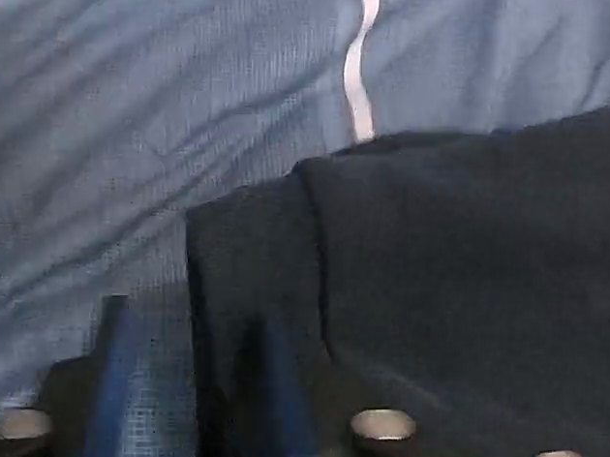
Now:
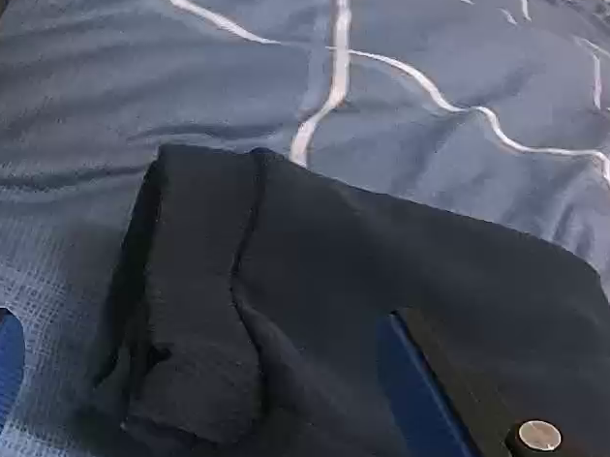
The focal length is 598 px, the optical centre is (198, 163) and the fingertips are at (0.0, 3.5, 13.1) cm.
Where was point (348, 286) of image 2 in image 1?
[458, 281]
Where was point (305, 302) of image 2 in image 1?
[415, 331]
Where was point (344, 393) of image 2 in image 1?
[489, 412]
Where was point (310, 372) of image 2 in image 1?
[442, 407]
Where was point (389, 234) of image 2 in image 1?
[486, 197]
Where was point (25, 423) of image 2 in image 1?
out of view
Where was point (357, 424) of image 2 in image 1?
[511, 442]
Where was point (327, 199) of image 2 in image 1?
[402, 184]
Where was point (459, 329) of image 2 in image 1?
[596, 264]
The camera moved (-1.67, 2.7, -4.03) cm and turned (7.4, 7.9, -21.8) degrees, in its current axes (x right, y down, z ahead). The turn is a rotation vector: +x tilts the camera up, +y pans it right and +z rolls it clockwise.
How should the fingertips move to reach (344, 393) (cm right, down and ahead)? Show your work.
Same point in image 1: (489, 412)
Lens distortion: too large to triangulate
Depth by eye ≈ 14.3 cm
Right of the camera ≈ 3.8 cm
Down from the camera ≈ 5.9 cm
Offset = (right, down, depth) − fingertips = (3.8, 5.9, 14.3) − (0.0, 3.5, 13.1) = (3.8, 2.4, 1.2) cm
Between the fingers? no
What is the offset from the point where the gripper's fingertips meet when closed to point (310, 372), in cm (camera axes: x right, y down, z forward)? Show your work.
Same point in image 1: (442, 407)
Lens distortion: too large to triangulate
Depth by eye ≈ 14.2 cm
Right of the camera ≈ 2.8 cm
Down from the camera ≈ 5.2 cm
Offset = (right, down, depth) − fingertips = (2.8, 5.2, 14.2) − (0.0, 3.5, 13.1) = (2.8, 1.7, 1.1) cm
Between the fingers? no
